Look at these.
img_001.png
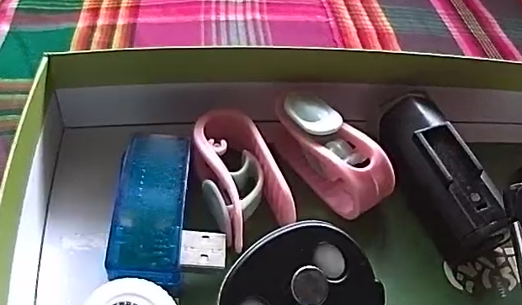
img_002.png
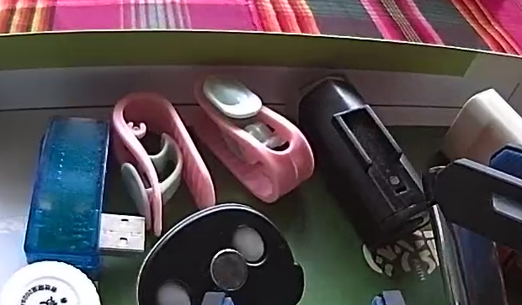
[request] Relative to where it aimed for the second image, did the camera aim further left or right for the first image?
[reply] left
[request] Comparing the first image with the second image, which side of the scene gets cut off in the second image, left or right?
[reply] left
